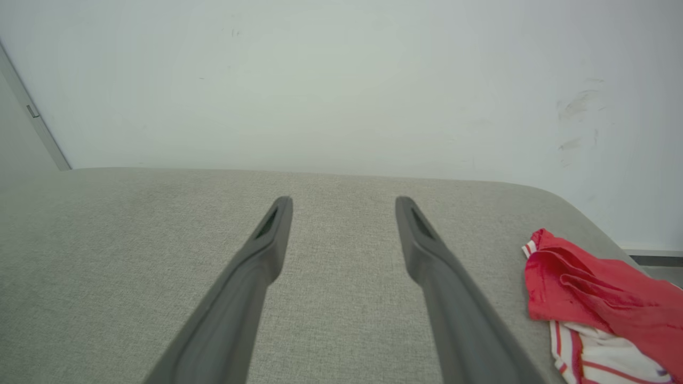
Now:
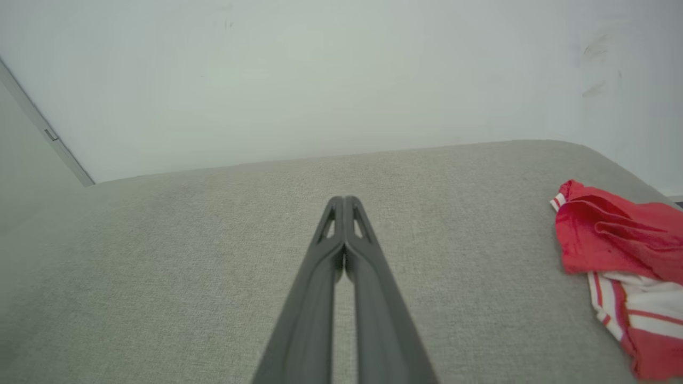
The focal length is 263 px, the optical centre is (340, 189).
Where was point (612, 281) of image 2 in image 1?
[571, 331]
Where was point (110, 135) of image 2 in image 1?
[95, 120]
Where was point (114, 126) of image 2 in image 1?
[101, 112]
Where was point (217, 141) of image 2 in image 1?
[207, 142]
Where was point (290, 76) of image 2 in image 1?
[289, 91]
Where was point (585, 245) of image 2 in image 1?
[550, 294]
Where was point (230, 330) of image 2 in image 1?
hidden
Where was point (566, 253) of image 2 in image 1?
[533, 299]
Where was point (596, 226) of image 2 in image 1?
[562, 277]
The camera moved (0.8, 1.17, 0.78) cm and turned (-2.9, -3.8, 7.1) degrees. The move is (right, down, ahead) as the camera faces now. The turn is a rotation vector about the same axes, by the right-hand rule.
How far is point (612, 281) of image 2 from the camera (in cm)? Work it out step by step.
Match in image 1: (571, 331)
Lens distortion: too large to triangulate
Depth by eye ≈ 20.9 cm
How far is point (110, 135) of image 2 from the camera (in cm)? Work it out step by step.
Match in image 1: (95, 120)
Lens distortion: too large to triangulate
Depth by eye ≈ 73.7 cm
